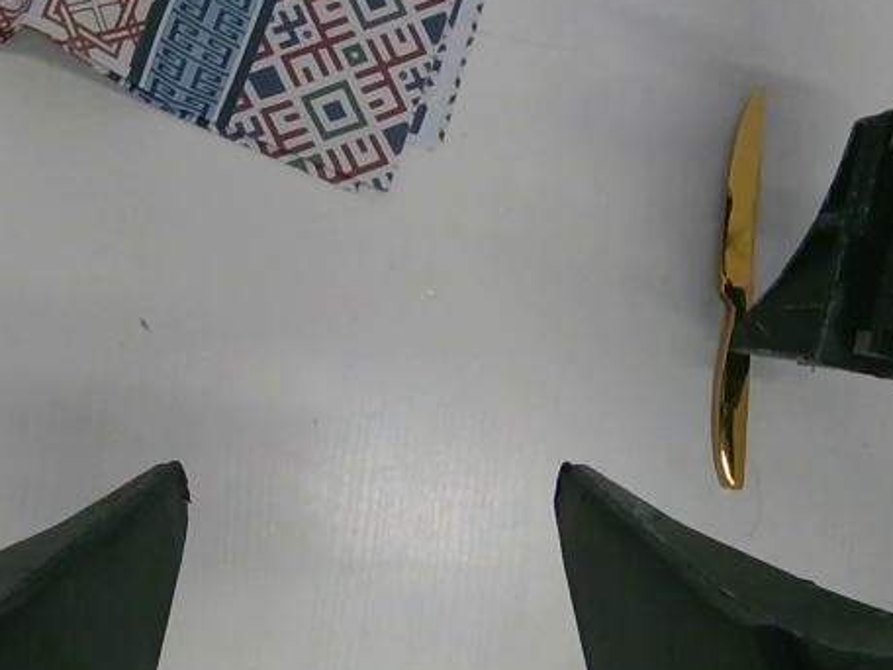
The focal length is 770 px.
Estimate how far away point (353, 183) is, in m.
0.369
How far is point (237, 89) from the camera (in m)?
0.359
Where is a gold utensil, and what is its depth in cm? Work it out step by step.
Pixel: (737, 277)
Endpoints: (726, 486), (748, 103)
Apparent size = √((748 − 726)² + (486 − 103)²) = 384 px
Real size ≈ 20.5 cm
Depth = focal length × real size / apparent size = 770 × 20.5 / 384 = 41.1 cm
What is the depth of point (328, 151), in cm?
36.7
